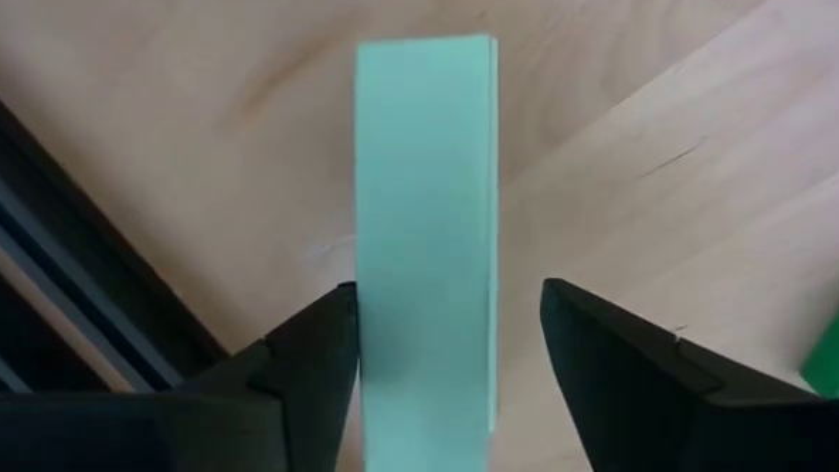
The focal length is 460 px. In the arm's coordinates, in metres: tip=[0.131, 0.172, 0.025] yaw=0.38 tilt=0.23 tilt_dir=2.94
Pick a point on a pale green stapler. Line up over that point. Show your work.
Pale green stapler: pixel (425, 231)
Spot straight below the gripper: (450, 297)
Error right in the picture ≈ -0.004 m
Error up in the picture ≈ 0.019 m
Picture right, in the arm's axes = (cos(yaw), sin(yaw)) = (cos(0.38), sin(0.38)) = (0.929, 0.371)
Picture up, in the arm's axes = (-sin(yaw), cos(yaw)) = (-0.371, 0.929)
Move = error right × picture right + error up × picture up = -0.004 × (0.929, 0.371) + 0.019 × (-0.371, 0.929) = (-0.011, 0.016) m
Goal = tip + move = (0.131, 0.172) + (-0.011, 0.016) = (0.120, 0.188) m
Distance to move = √((-0.011)² + 0.016²) = 0.019 m
Lined up already (within 0.02 m)? 0.019 < 0.02, so yes
